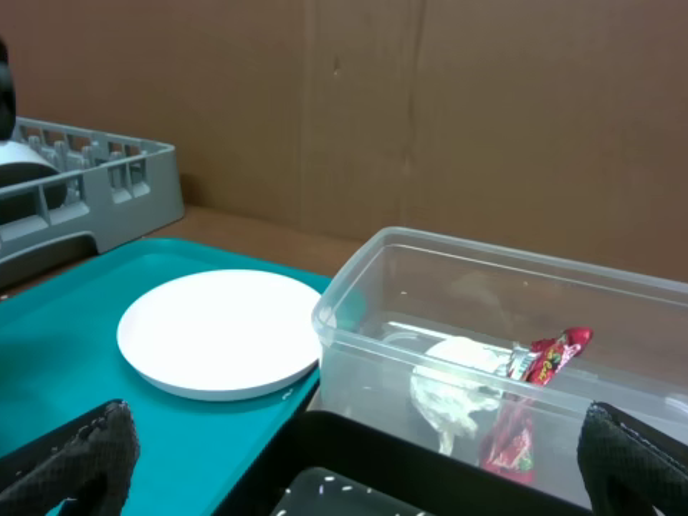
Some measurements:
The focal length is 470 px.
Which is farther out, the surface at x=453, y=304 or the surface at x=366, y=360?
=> the surface at x=453, y=304
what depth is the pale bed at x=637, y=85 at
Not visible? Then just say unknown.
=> unknown
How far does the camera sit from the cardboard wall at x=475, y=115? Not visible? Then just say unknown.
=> 54.6 cm
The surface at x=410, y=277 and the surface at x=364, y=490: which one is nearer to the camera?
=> the surface at x=364, y=490
